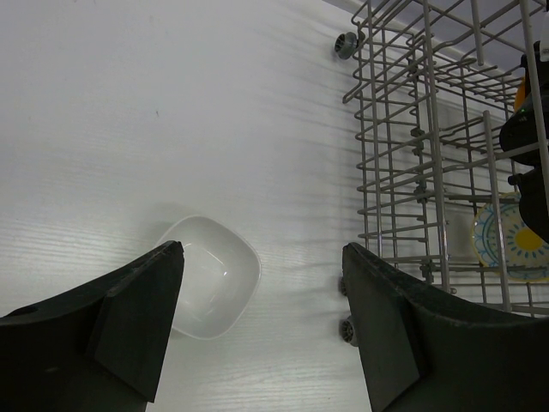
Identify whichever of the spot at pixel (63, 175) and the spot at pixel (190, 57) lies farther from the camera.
The spot at pixel (190, 57).
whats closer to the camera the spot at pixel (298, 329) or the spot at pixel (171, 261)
The spot at pixel (171, 261).
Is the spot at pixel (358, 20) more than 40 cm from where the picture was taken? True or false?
True.
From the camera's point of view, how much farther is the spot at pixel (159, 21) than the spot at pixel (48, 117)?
6.4 cm.
